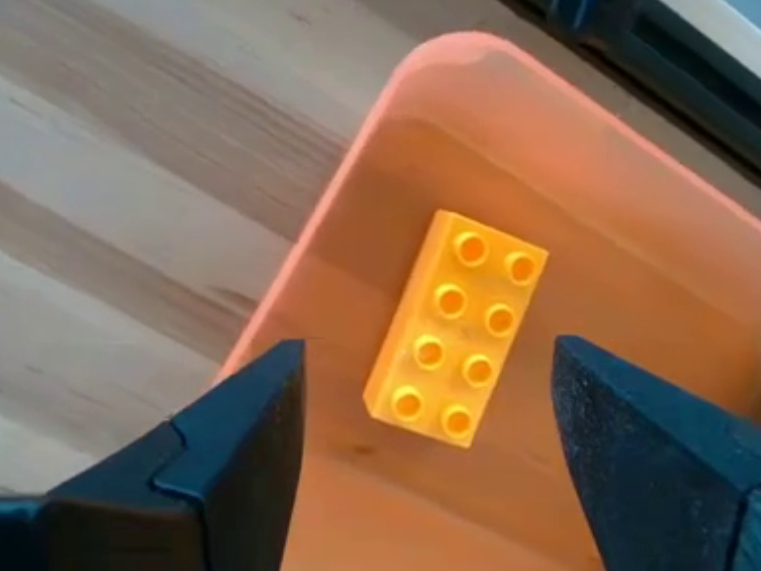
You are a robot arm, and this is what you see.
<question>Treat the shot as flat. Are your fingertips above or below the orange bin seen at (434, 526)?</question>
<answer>above</answer>
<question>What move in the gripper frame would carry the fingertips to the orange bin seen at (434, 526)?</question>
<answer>right: 1.0 cm; down: 10.9 cm; forward: 7.6 cm</answer>
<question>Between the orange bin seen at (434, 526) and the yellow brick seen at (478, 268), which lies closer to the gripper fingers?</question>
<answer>the yellow brick</answer>
